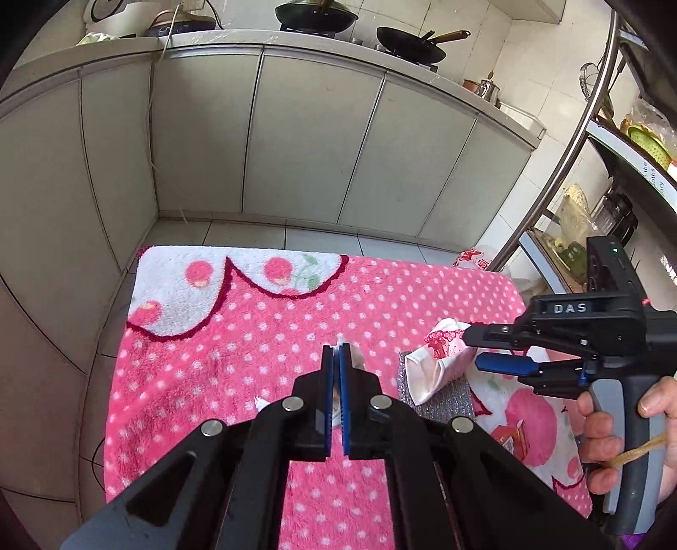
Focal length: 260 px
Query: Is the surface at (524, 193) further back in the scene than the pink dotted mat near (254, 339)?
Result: yes
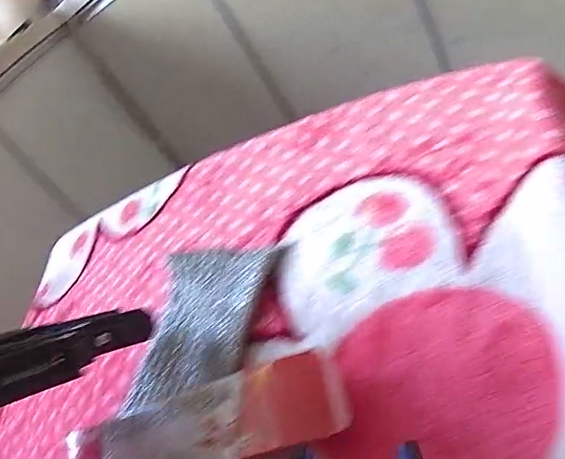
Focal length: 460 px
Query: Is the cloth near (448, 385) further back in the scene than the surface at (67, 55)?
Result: no
